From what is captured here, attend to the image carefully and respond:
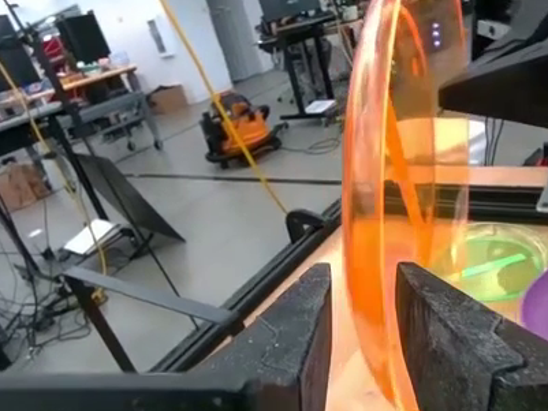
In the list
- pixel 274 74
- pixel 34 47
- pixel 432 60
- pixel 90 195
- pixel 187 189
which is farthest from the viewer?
pixel 274 74

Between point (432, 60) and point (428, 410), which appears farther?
point (432, 60)

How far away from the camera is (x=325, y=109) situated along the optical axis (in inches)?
199.55

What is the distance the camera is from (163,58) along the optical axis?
604.5 cm

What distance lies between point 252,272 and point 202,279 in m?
0.295

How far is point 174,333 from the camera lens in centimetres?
217.2

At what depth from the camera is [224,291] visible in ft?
7.758

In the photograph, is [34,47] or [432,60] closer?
[432,60]

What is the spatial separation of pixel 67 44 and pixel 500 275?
4.643 meters

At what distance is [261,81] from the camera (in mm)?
6263

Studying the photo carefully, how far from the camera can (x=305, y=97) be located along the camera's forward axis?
5397 mm

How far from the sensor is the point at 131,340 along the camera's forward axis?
2.230 metres

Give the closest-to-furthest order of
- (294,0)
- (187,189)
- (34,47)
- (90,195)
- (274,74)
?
(34,47) < (90,195) < (187,189) < (294,0) < (274,74)

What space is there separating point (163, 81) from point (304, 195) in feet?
12.004

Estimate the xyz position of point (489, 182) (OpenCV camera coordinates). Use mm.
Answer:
(345, -37, 672)

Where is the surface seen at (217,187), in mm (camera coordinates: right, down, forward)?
(-476, -154, 3970)

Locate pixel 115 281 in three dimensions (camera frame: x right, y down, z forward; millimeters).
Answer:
(-115, 57, 339)

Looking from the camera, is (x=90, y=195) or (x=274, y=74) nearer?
(x=90, y=195)

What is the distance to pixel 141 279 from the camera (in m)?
2.808

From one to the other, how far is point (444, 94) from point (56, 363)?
8.095 feet

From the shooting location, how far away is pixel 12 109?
2801 mm

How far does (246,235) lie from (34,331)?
4.195 ft

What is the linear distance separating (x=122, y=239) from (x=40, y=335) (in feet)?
2.879
